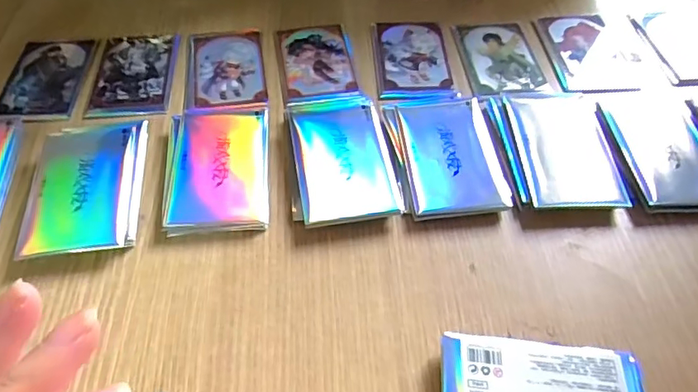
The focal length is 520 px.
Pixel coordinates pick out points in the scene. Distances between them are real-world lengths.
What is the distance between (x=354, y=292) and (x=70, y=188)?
186 millimetres

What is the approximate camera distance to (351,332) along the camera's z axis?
0.277 meters

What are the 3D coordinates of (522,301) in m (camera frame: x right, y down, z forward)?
(0.096, 0.059, 0.289)

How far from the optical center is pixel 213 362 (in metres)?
0.266

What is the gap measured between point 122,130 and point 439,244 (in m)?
0.223

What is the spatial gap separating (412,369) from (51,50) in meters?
0.375

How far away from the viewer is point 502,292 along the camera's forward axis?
292 millimetres

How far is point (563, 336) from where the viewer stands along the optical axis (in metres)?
0.276

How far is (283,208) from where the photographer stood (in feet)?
1.066

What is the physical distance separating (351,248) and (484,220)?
8.5 centimetres

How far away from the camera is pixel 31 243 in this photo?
0.980 ft

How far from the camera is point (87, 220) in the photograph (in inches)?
12.25

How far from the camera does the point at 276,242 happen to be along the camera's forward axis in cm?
31.1

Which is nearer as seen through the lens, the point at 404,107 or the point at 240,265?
the point at 240,265

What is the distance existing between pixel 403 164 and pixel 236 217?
0.112m

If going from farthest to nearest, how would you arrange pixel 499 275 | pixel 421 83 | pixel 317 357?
pixel 421 83 → pixel 499 275 → pixel 317 357

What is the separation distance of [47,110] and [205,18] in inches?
5.98

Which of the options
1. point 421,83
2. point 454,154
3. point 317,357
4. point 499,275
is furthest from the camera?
point 421,83

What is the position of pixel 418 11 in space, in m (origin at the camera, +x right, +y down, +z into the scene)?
(0.063, -0.166, 0.466)

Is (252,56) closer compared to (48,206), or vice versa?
(48,206)

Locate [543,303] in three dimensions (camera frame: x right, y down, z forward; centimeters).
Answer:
(10.8, 6.0, 28.9)

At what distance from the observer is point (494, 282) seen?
295 millimetres

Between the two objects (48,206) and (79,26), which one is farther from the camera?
(79,26)
